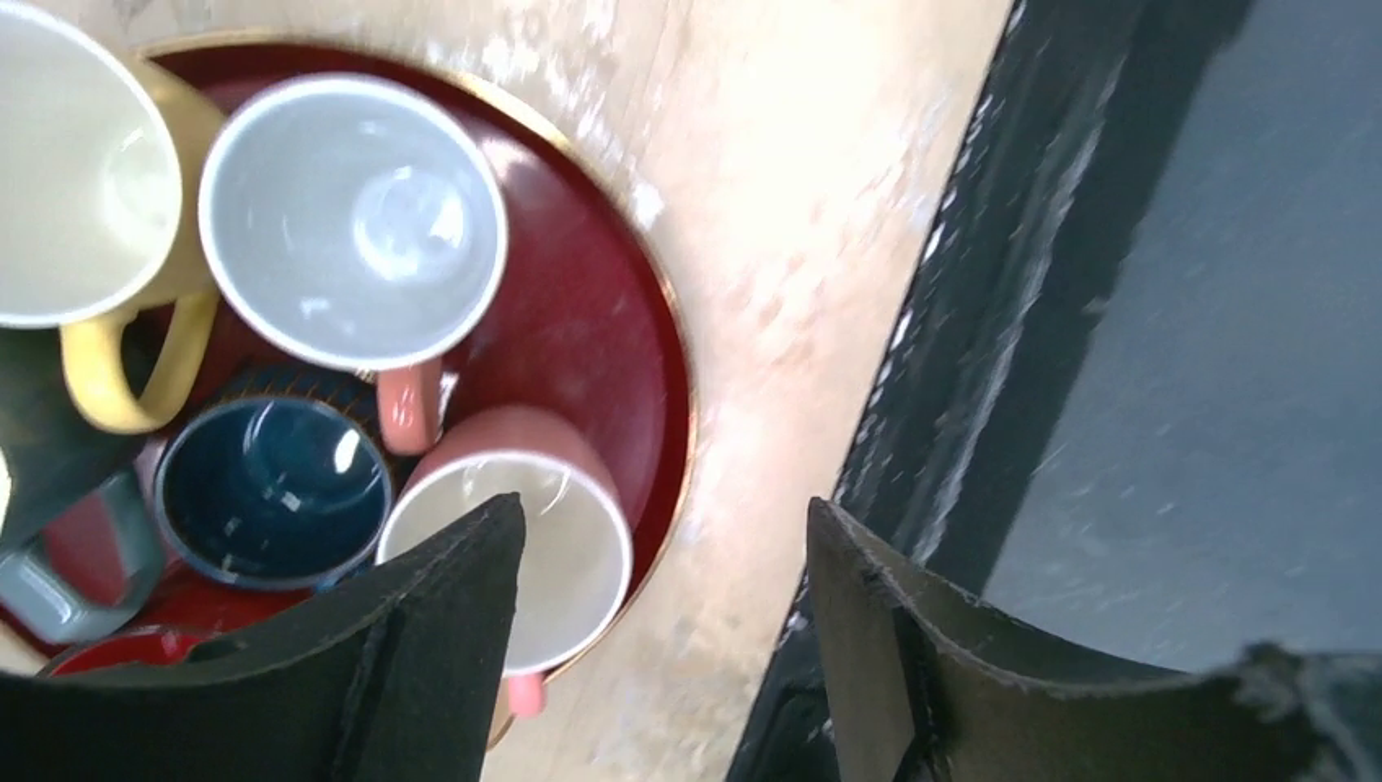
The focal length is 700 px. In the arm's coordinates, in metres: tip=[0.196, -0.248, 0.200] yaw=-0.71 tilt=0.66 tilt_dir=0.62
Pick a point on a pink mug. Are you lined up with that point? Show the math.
Pink mug: at (510, 448)
Going straight down, the gripper lands at: (607, 368)
Offset right in the picture ≈ -0.037 m
Offset up in the picture ≈ -0.009 m
Picture right, in the arm's axes = (cos(yaw), sin(yaw)) = (cos(-0.71), sin(-0.71)) = (0.758, -0.652)
Picture up, in the arm's axes = (-sin(yaw), cos(yaw)) = (0.652, 0.758)
Move = offset right · picture right + offset up · picture up = -0.037 · (0.758, -0.652) + (-0.009) · (0.652, 0.758) = (-0.034, 0.017) m
Goal = tip + move = (0.196, -0.248) + (-0.034, 0.017) = (0.162, -0.231) m
Distance to move = √((-0.034)² + 0.017²) = 0.038 m
Lined up (within 0.02 m)? 0.038 ≥ 0.02, so no
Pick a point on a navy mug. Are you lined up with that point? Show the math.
Navy mug: at (276, 476)
Going straight down, the gripper lands at: (607, 368)
Offset right in the picture ≈ -0.141 m
Offset up in the picture ≈ -0.041 m
Picture right, in the arm's axes = (cos(yaw), sin(yaw)) = (cos(-0.71), sin(-0.71)) = (0.758, -0.652)
Picture up, in the arm's axes = (-sin(yaw), cos(yaw)) = (0.652, 0.758)
Move = offset right · picture right + offset up · picture up = -0.141 · (0.758, -0.652) + (-0.041) · (0.652, 0.758) = (-0.134, 0.061) m
Goal = tip + move = (0.196, -0.248) + (-0.134, 0.061) = (0.062, -0.187) m
Distance to move = √((-0.134)² + 0.061²) = 0.147 m
Lined up (within 0.02 m)? 0.147 ≥ 0.02, so no
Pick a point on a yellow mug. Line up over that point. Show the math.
Yellow mug: at (108, 129)
Going straight down, the gripper lands at: (607, 368)
Offset right in the picture ≈ -0.170 m
Offset up in the picture ≈ 0.092 m
Picture right, in the arm's axes = (cos(yaw), sin(yaw)) = (cos(-0.71), sin(-0.71)) = (0.758, -0.652)
Picture up, in the arm's axes = (-sin(yaw), cos(yaw)) = (0.652, 0.758)
Move = offset right · picture right + offset up · picture up = -0.170 · (0.758, -0.652) + 0.092 · (0.652, 0.758) = (-0.069, 0.181) m
Goal = tip + move = (0.196, -0.248) + (-0.069, 0.181) = (0.127, -0.067) m
Distance to move = √((-0.069)² + 0.181²) = 0.194 m
Already lined up (within 0.02 m)? 0.194 ≥ 0.02, so no
